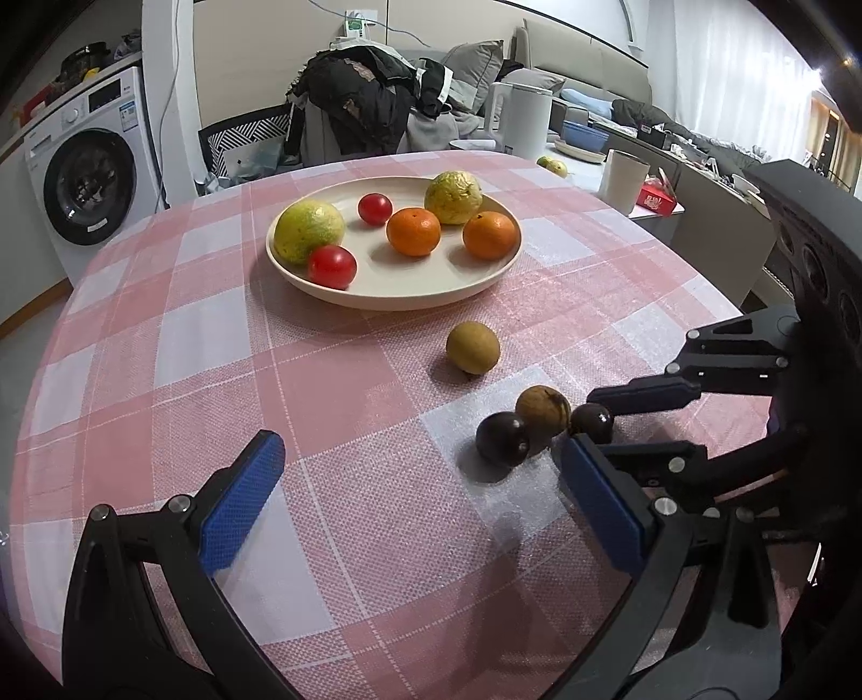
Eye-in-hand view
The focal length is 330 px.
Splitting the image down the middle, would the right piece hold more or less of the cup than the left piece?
More

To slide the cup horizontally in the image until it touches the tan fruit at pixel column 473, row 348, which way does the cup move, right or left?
Left

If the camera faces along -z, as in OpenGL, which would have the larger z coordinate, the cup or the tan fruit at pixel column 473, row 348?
The tan fruit

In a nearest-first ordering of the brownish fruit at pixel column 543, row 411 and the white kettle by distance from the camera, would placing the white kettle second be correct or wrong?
Correct

